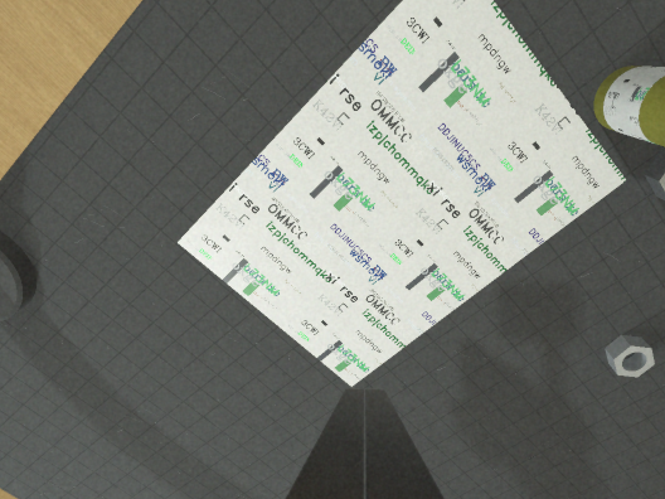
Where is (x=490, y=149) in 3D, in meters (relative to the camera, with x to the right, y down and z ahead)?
(0.120, -0.075, 0.332)

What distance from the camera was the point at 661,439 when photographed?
1.412 ft

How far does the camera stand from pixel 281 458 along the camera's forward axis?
478 mm

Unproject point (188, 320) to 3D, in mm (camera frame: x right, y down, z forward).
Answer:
(-131, 66, 416)

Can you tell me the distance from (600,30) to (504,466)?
0.41 metres

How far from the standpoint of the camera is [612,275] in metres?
0.36

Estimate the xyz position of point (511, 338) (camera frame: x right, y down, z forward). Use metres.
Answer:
(0.164, 0.081, 0.397)

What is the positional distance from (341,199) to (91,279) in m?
0.23

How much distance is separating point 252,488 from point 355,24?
475mm

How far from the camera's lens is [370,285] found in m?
0.39

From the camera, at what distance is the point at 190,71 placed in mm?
329

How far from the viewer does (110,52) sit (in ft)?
1.08

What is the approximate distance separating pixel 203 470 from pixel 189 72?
407 mm

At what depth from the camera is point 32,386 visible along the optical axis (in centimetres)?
46.2

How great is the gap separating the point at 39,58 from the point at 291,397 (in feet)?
4.20

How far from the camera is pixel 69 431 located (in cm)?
48.4

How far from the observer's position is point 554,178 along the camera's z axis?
337 mm
